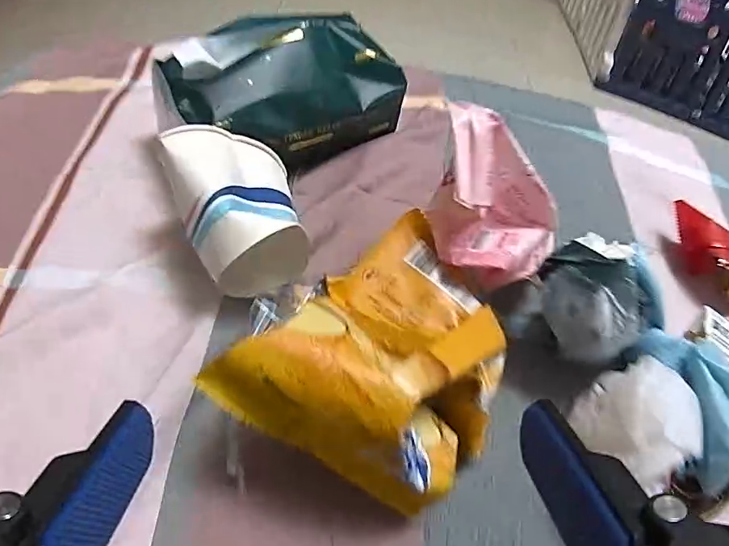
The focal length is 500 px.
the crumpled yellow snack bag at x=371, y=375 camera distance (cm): 16.3
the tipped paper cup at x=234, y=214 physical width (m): 0.059
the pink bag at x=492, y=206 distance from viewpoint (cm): 21.6
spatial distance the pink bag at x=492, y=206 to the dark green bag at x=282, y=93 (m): 0.149
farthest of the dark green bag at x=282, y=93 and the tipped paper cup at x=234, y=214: dark green bag
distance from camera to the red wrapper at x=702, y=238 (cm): 28.9
